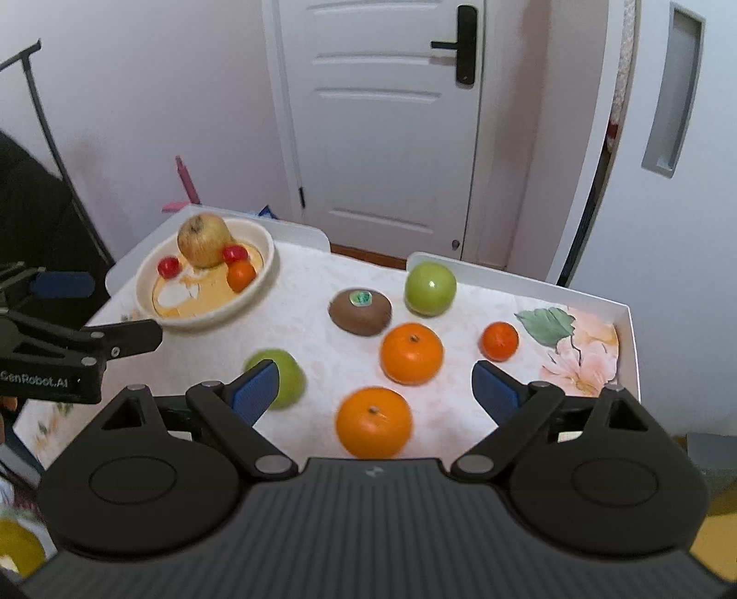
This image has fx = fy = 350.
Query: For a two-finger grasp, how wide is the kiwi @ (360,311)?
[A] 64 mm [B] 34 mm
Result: A
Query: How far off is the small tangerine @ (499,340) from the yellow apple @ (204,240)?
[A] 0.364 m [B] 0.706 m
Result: A
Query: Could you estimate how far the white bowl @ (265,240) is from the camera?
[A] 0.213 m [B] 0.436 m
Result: B
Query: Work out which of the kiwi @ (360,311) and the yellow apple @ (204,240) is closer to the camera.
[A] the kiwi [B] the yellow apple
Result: A
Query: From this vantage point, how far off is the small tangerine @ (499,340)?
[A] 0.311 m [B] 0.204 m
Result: A
